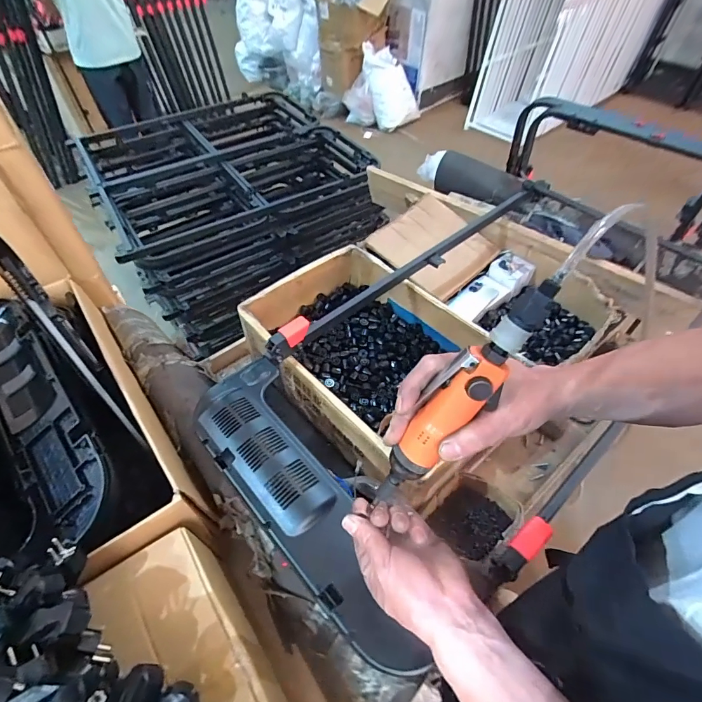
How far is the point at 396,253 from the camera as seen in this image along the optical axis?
3.466 feet

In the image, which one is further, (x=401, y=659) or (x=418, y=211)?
(x=418, y=211)

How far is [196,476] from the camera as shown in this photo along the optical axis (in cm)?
63.2

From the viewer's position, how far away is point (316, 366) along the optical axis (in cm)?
90.3

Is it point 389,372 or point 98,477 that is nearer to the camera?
point 98,477

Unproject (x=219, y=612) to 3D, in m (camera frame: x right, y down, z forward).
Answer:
(-0.151, 0.299, 0.440)

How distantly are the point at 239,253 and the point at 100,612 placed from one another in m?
1.286

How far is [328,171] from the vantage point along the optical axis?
6.798 feet

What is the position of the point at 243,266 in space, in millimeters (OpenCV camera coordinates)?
(-422, -329, 1558)

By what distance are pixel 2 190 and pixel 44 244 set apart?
99mm

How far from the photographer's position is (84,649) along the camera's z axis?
36.4cm

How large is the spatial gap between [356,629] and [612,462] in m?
0.581

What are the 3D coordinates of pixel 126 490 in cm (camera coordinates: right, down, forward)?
(-33.1, 20.6, 56.8)

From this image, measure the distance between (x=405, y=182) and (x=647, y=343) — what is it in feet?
3.036

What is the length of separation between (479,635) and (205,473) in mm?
454

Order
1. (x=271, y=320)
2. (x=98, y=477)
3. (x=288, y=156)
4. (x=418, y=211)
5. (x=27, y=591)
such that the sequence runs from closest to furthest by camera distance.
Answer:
1. (x=27, y=591)
2. (x=98, y=477)
3. (x=271, y=320)
4. (x=418, y=211)
5. (x=288, y=156)

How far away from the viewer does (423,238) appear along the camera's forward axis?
108.5 centimetres

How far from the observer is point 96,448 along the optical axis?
506 mm

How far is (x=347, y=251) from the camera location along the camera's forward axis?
0.969m

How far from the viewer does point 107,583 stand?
17.66 inches

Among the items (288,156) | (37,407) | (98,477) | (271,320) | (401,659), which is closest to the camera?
(401,659)

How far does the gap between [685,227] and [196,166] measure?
1.710 m

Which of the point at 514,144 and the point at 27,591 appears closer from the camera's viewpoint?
the point at 27,591
